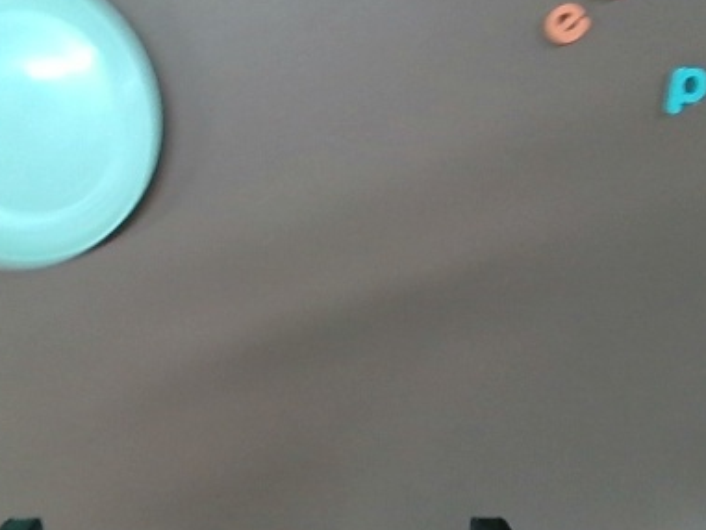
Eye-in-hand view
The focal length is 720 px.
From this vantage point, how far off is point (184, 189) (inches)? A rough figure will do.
20 inches from the camera.
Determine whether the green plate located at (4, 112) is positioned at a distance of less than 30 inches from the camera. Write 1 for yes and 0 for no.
1
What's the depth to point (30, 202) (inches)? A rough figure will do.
About 19 inches.
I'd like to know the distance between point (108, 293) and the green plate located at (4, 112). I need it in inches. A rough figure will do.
About 6 inches.
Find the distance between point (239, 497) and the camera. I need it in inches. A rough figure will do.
22 inches or so.
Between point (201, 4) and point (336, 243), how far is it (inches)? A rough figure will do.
Just about 7 inches.
